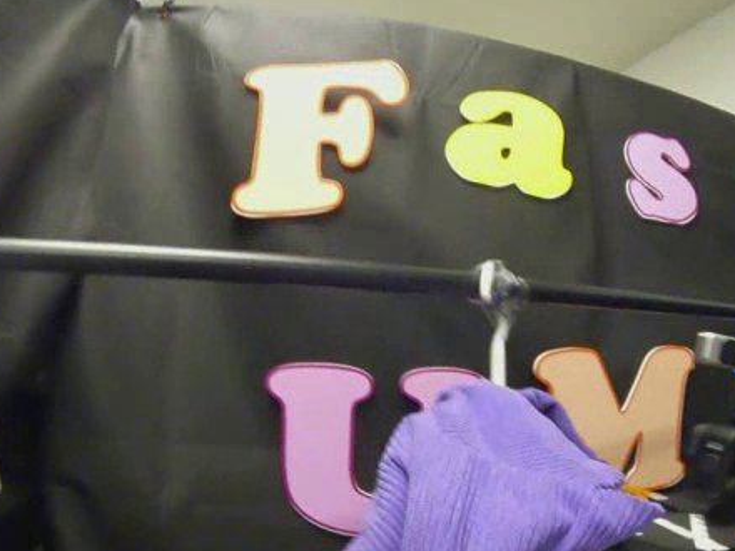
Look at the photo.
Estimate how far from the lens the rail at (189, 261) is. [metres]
Approximately 0.269 m.
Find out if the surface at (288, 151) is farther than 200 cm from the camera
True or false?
False
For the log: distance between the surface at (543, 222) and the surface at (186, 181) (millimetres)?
That's roughly 560 mm.
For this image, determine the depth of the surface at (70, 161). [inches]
That's 26.3 in.
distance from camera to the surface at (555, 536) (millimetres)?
I'd estimate 126 mm.
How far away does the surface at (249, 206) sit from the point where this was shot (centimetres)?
It's 76.0 cm away.
